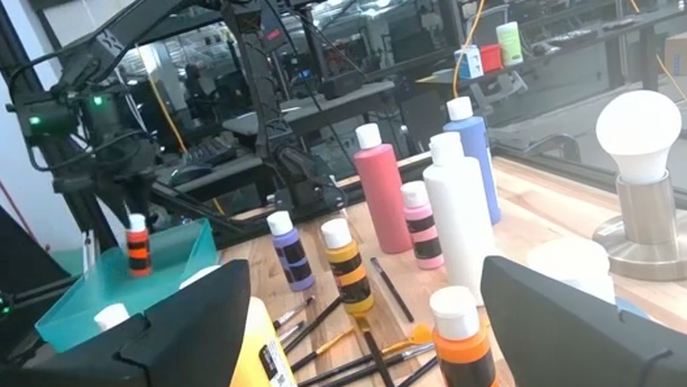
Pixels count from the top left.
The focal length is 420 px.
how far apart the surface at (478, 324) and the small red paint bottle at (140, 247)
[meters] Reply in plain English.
The distance from the surface at (478, 324) to the small red paint bottle at (140, 247) is 0.556 meters.

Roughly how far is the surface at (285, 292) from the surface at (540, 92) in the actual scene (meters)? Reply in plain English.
The distance of the surface at (285, 292) from the surface at (540, 92) is about 3.657 meters.

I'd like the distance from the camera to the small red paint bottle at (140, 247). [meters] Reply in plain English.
Measured from the camera, the small red paint bottle at (140, 247) is 0.643 meters away.

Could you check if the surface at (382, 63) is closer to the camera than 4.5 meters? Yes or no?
Yes.

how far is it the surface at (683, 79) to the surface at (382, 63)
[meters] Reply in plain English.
The real-world distance between the surface at (683, 79) and the surface at (382, 63) is approximately 2.330 meters.

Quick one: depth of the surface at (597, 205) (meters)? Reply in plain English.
The depth of the surface at (597, 205) is 0.516 meters.

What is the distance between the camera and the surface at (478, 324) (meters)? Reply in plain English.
Seen from the camera, the surface at (478, 324) lies at a depth of 0.253 meters.

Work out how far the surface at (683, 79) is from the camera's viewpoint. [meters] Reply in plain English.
Along the camera's viewing axis, the surface at (683, 79) is 3.301 meters out.

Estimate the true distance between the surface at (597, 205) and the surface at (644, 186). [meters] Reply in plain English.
The actual distance between the surface at (597, 205) and the surface at (644, 186) is close to 0.161 meters.

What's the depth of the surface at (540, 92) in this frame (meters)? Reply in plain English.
As far as I can tell, the surface at (540, 92) is 3.604 meters from the camera.

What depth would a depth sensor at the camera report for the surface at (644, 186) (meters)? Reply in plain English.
The camera is separated from the surface at (644, 186) by 0.365 meters.

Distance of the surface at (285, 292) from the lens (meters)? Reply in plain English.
From where the picture was taken, the surface at (285, 292) is about 0.538 meters away.

